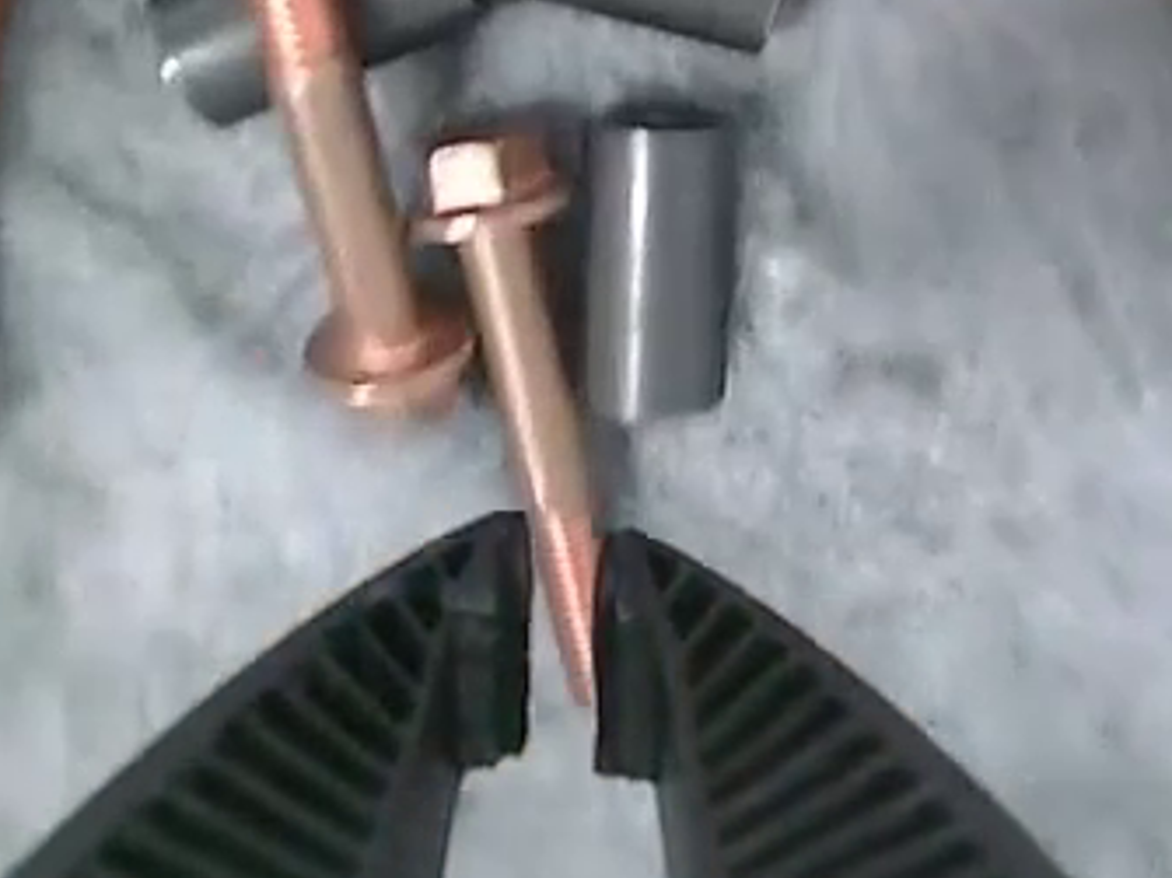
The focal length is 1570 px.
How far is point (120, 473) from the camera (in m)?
0.204
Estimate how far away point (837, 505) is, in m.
0.207
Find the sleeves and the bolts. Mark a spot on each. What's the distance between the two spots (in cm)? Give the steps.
Sleeves: at (655, 264), depth ~ 18.7 cm
Bolts: at (281, 71), depth ~ 17.1 cm
Difference across the image ~ 4.5 cm
Depth difference = 18.7 - 17.1 = 1.6 cm
Straight-line distance = sqrt(difference across the image**2 + depth difference**2) = sqrt(4.5**2 + 1.6**2) = 4.8 cm
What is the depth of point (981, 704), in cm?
21.3
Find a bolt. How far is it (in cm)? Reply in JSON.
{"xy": [519, 334], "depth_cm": 18.9}
